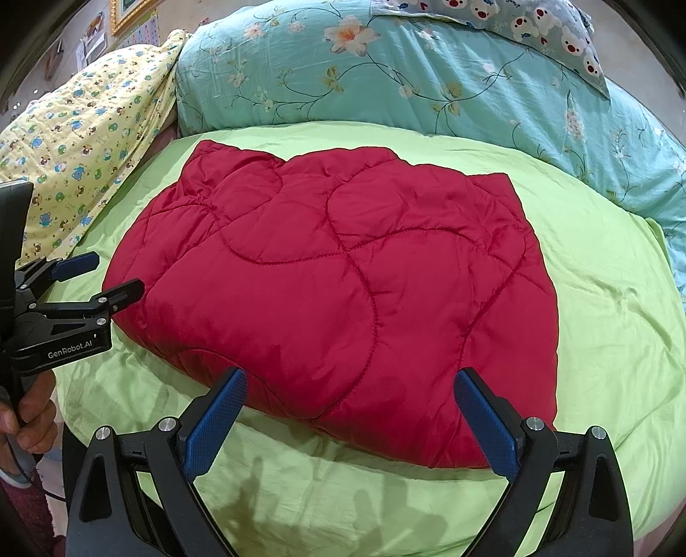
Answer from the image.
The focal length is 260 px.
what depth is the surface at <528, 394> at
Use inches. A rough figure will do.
It's roughly 5 in from the lens.

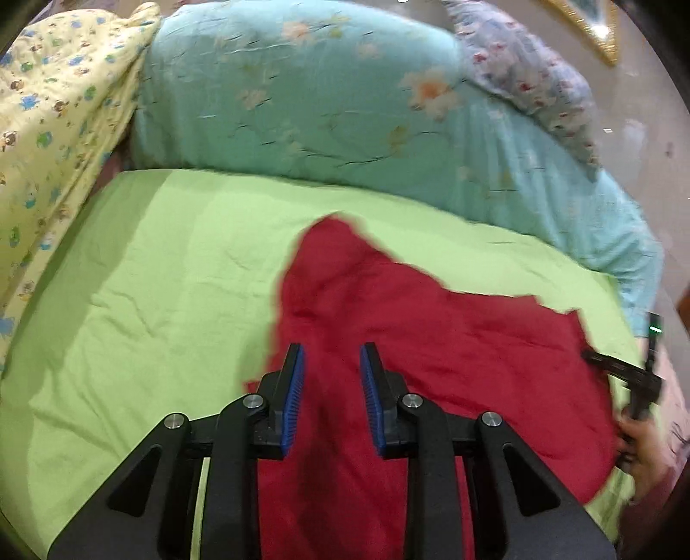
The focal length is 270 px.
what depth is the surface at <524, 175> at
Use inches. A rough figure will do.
It's roughly 17 in from the lens.

